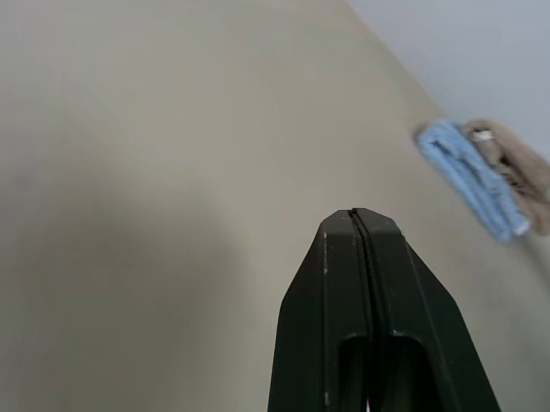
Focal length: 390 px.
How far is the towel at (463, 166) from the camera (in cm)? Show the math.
True size: about 17.3 cm
Edges: (430, 126), (520, 234)
Size in pixels = sqrt((520 - 430)^2 + (234 - 126)^2) = 141 px
Depth = focal length * true size / size in pixels = 390 * 17.3 / 141 = 47.9 cm
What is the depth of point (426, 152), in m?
0.464
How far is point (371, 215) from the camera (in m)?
0.084
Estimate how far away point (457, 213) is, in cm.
43.2
